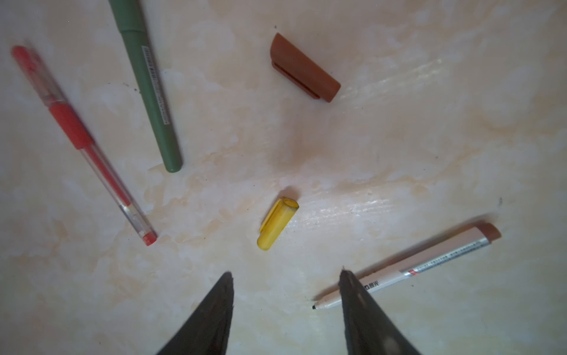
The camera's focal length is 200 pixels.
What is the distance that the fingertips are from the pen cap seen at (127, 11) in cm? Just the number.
16.5
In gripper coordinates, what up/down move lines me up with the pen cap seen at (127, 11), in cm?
up 11.4
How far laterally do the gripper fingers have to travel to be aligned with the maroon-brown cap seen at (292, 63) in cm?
right 0.3
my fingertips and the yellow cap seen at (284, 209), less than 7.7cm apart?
Yes
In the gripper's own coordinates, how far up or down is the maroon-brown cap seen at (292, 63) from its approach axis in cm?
up 8.9
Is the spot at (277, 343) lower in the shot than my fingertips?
Yes
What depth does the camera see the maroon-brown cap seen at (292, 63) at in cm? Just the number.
10.8
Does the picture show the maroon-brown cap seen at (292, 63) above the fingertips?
Yes
